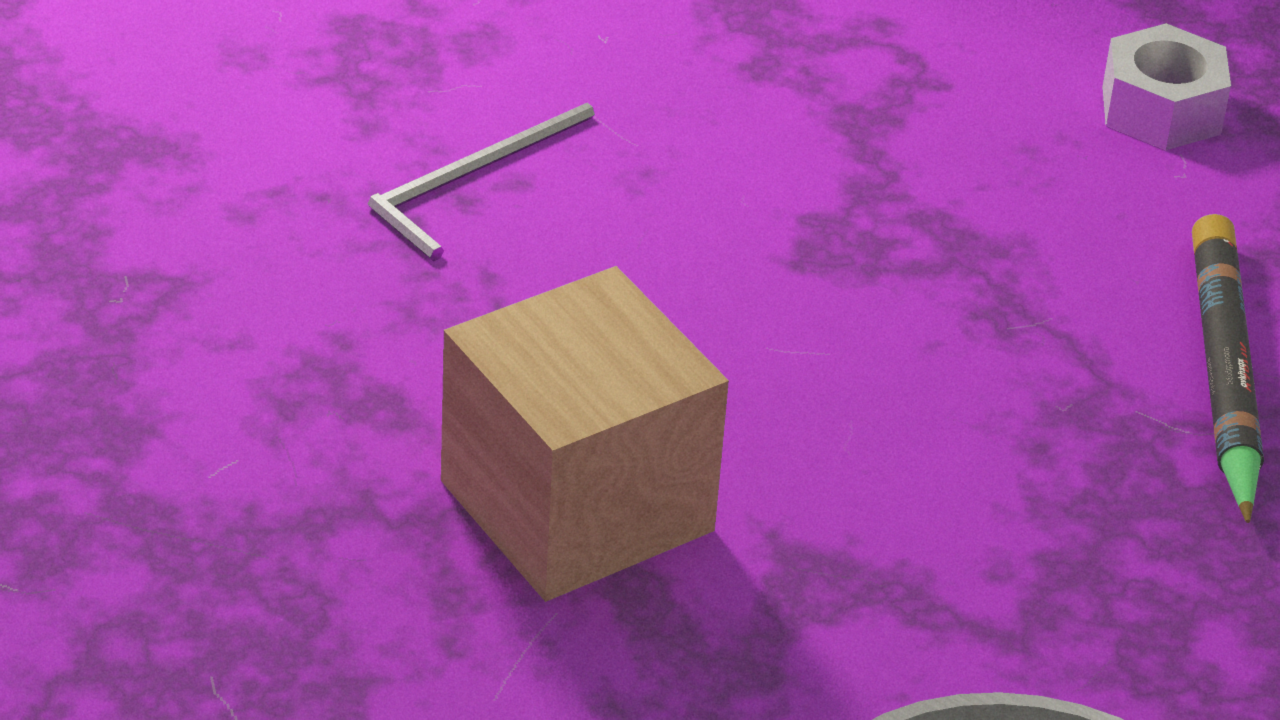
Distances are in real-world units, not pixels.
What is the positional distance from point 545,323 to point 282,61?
0.615 ft

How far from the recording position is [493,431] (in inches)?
30.89

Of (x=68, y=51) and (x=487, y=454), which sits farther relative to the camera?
(x=68, y=51)

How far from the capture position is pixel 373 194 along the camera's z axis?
0.904 m

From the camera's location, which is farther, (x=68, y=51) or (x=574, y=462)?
(x=68, y=51)

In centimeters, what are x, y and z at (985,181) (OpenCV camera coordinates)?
(9.4, -4.8, 92.2)

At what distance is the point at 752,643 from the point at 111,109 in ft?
0.848

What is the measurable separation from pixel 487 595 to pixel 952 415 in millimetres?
134

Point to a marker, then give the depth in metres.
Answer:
(1228, 357), 0.854 metres

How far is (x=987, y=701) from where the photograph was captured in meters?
0.649

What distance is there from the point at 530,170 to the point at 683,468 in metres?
0.151

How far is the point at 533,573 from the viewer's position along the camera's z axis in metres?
0.792

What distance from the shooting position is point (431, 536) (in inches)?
31.74

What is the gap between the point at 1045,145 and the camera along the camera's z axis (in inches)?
36.86

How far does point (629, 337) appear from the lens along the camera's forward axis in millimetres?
791

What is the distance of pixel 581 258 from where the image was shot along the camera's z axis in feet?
2.914

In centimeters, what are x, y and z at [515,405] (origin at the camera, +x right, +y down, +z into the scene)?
(-2.8, 1.0, 77.1)

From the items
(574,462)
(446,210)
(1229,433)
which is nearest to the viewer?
(574,462)

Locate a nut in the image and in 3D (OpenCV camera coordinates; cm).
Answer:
(1166,86), at (14.4, -7.5, 93.1)
